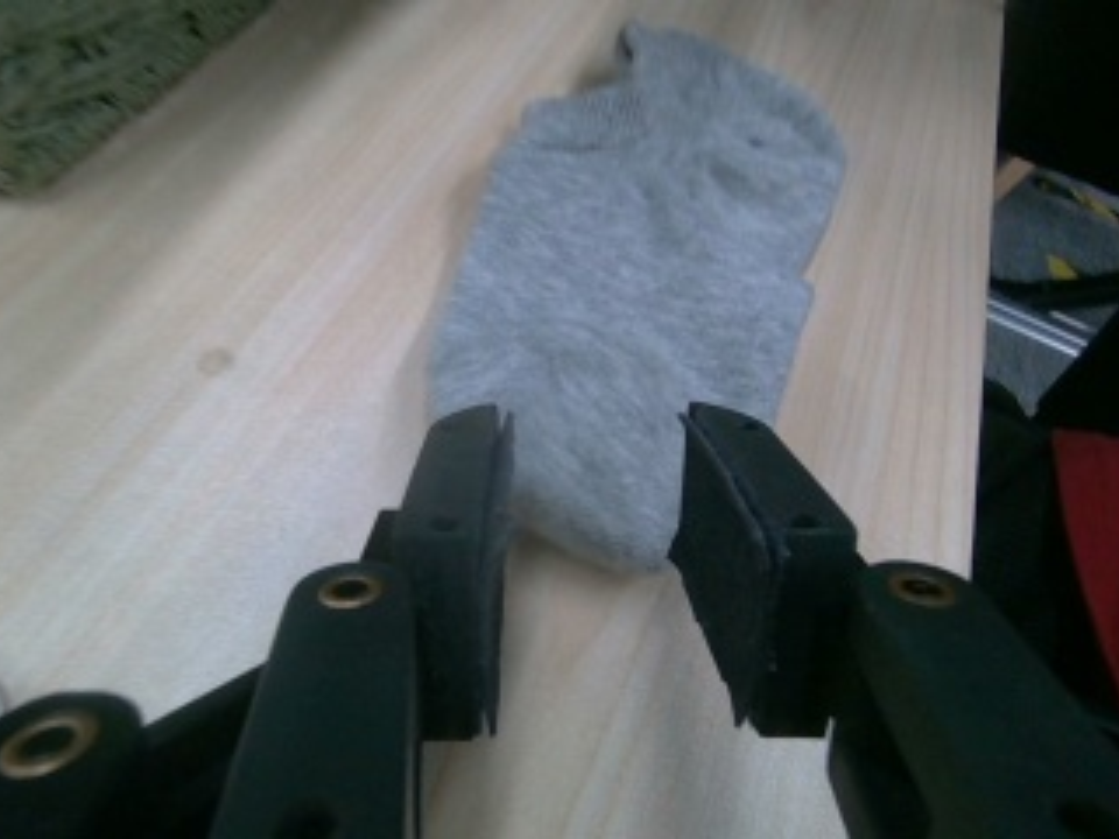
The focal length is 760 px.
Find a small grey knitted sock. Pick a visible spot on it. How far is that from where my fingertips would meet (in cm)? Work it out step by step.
Where the fingertips would meet: at (587, 469), depth ≈ 11.4 cm
Small grey knitted sock: at (627, 312), depth ≈ 16.6 cm
Forward = object depth - fingertip depth = 16.6 - 11.4 = 5.2 cm
Right of the fingertips ≈ 1.3 cm
Down from the fingertips ≈ -3.1 cm
Distance = √(forward² + right² + down²) = √(5.2² + 1.3² + (-3.1)²) = 6.2 cm
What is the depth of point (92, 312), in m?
0.14
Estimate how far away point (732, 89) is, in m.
0.21
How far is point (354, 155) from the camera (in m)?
0.17
